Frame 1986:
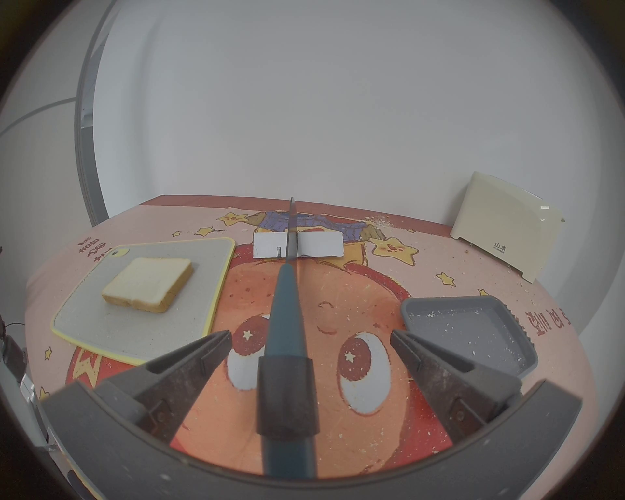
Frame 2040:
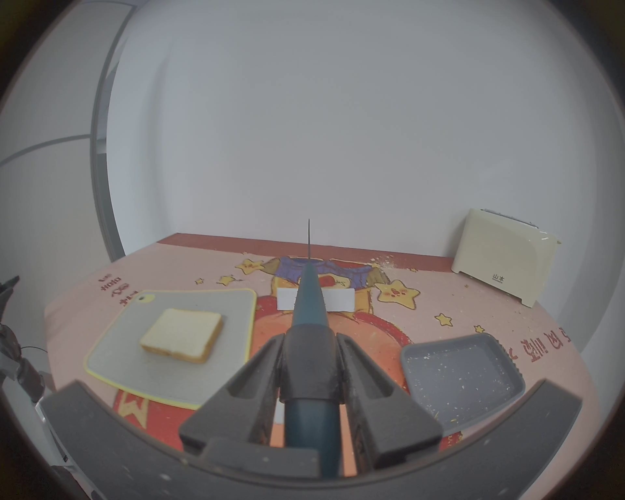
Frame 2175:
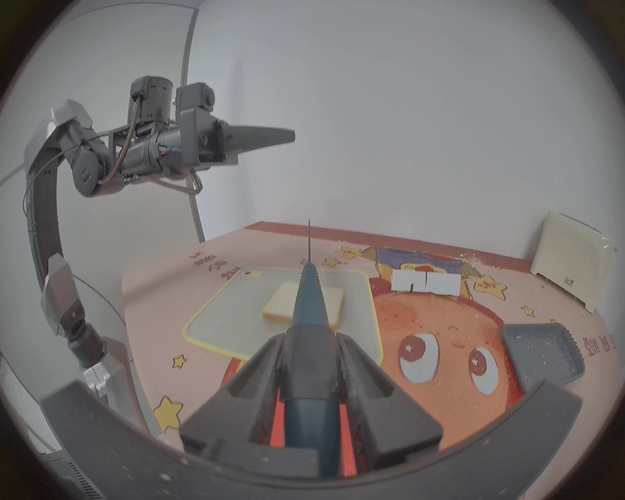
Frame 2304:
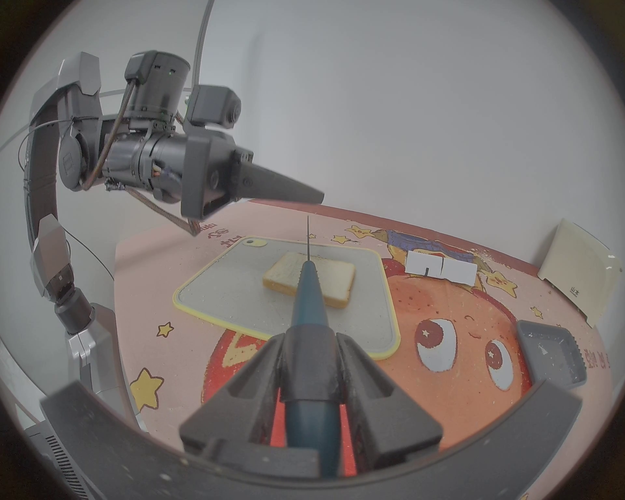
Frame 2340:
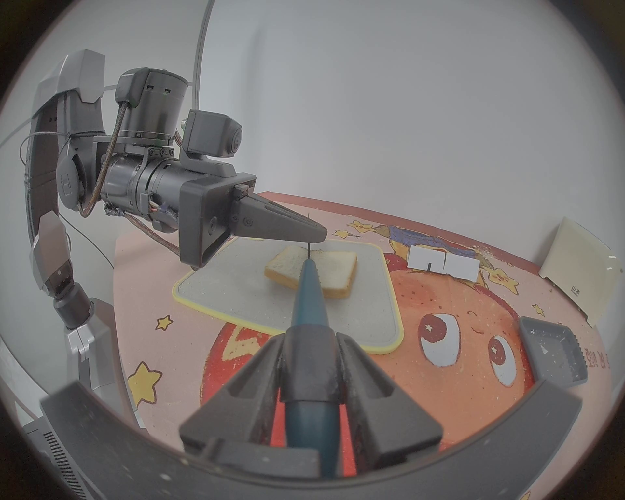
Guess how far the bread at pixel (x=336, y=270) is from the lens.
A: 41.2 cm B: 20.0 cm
B

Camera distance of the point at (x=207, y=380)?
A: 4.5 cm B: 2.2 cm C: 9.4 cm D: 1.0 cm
C

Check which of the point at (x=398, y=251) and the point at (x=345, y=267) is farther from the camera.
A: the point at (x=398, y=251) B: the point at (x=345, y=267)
A

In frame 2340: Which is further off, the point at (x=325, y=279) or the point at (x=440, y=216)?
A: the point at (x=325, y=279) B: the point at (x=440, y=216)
B

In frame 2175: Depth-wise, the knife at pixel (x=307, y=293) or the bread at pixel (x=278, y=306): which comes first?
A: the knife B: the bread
A

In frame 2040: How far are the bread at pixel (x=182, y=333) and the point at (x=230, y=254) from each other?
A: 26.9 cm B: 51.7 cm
A

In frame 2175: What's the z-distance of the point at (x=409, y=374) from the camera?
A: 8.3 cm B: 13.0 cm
B

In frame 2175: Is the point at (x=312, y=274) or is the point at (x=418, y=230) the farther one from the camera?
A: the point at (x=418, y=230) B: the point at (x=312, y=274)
A

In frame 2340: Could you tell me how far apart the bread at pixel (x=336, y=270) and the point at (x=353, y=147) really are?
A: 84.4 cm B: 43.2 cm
B

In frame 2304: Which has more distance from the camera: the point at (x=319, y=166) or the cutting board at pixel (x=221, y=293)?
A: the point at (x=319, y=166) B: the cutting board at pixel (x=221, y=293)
A

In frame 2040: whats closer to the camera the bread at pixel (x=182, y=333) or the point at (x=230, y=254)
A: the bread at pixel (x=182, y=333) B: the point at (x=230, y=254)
A

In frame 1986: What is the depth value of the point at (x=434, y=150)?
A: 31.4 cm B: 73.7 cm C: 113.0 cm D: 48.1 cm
A

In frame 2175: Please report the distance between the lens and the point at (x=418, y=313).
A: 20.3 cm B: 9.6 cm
A

